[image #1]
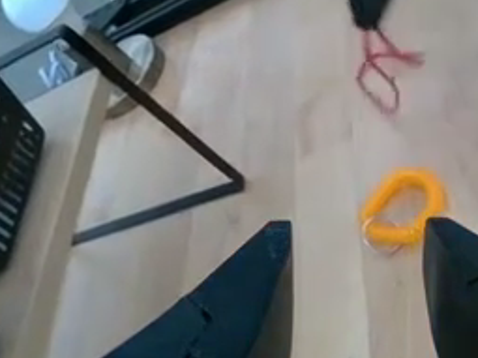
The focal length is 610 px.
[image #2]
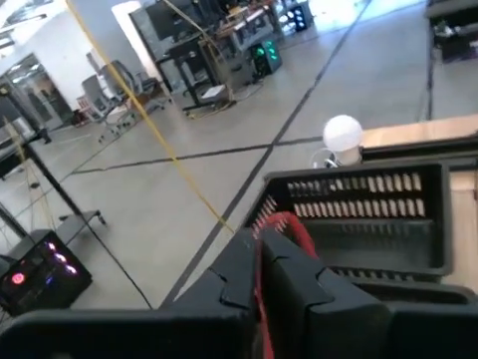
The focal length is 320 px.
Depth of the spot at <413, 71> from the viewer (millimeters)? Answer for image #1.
Looking through the camera, the spot at <413, 71> is about 418 millimetres away.
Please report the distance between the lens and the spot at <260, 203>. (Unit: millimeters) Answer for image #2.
Looking through the camera, the spot at <260, 203> is about 313 millimetres away.
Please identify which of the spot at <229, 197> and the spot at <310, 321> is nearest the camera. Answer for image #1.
Checking the spot at <229, 197> against the spot at <310, 321>, the one with less depth is the spot at <310, 321>.
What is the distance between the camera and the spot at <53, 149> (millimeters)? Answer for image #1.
Looking through the camera, the spot at <53, 149> is about 349 millimetres away.
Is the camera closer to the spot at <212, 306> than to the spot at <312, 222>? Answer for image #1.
yes
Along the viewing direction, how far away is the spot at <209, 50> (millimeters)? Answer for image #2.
The distance from the camera to the spot at <209, 50> is 4524 millimetres.
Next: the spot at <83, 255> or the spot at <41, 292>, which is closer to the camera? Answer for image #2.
In the depth comparison of the spot at <83, 255> and the spot at <41, 292>, the closer one is the spot at <41, 292>.
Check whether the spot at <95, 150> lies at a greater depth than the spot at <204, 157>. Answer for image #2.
yes
